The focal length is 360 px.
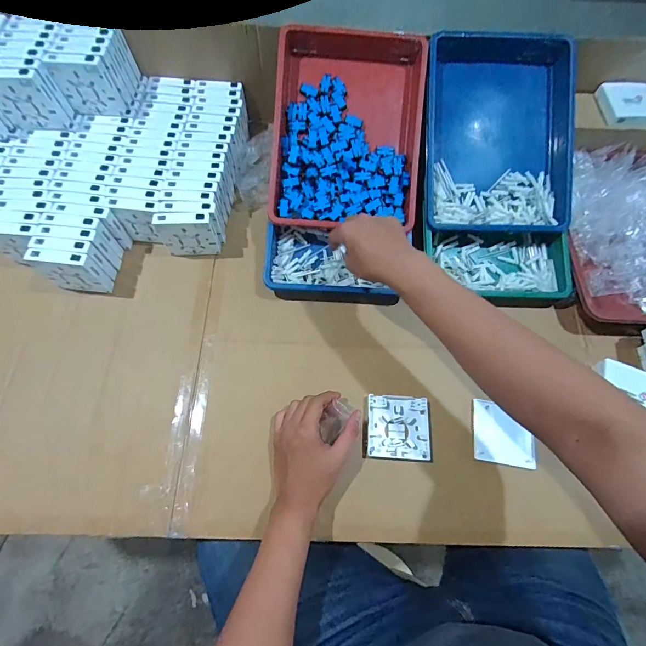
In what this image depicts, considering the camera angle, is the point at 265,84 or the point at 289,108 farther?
the point at 265,84

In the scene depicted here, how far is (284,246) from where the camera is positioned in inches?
23.94

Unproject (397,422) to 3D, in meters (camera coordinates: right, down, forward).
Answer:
(0.108, 0.144, 0.517)

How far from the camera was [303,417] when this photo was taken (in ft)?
1.536

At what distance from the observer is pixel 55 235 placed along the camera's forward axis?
53.3 centimetres

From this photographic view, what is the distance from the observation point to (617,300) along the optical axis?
607 mm

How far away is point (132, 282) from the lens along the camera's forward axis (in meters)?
0.603

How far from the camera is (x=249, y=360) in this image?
0.567 meters

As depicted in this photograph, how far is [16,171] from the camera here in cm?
57.8

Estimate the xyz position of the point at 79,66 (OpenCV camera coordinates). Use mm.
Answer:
(-379, -399, 555)

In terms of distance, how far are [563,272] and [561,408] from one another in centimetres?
35.9

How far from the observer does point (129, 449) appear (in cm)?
50.8

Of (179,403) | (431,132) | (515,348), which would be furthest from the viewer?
(431,132)

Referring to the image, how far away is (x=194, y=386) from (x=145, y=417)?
81 millimetres

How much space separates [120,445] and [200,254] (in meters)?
0.324

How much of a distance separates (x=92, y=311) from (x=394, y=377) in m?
0.501

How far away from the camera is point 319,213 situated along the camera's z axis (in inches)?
23.14

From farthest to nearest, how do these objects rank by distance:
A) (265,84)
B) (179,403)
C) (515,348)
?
(265,84) → (179,403) → (515,348)

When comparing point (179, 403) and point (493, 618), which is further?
point (179, 403)

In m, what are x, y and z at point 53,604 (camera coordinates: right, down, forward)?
(-0.769, 0.802, 1.018)

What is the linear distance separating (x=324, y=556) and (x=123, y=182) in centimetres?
63.1

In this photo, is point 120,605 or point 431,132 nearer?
point 431,132

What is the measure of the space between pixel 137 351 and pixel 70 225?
0.214 meters
